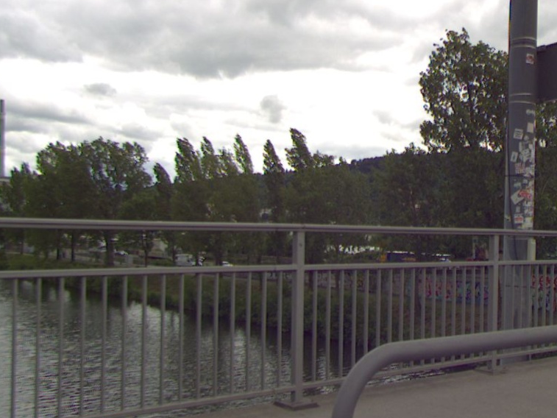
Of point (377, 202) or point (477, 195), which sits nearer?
point (477, 195)

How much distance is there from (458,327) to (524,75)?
2836mm

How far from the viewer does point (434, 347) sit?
6244cm

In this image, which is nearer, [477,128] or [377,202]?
[477,128]

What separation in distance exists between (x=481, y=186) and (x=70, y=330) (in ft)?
190

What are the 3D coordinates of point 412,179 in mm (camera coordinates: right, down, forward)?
(14351, -3028, 76268)

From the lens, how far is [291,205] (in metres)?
80.2

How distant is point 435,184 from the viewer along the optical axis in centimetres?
6986

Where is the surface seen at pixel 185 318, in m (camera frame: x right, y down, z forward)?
(-0.60, 0.71, 5.00)

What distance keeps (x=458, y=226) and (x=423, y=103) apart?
64.5m

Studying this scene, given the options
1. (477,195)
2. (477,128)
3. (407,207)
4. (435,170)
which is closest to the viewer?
(477,195)

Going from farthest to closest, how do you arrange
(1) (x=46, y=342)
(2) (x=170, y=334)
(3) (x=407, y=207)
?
(3) (x=407, y=207)
(2) (x=170, y=334)
(1) (x=46, y=342)

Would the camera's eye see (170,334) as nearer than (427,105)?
Yes

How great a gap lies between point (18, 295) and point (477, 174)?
62139mm

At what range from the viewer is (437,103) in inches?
2512

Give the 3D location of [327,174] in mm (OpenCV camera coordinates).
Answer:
(5672, -3709, 79866)

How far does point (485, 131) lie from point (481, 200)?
11467mm

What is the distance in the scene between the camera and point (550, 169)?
6105 cm

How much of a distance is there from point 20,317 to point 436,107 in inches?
2487

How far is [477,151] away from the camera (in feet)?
196

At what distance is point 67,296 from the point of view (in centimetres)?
460

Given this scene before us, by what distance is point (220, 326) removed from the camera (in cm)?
513

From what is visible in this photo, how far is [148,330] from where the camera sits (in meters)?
4.82
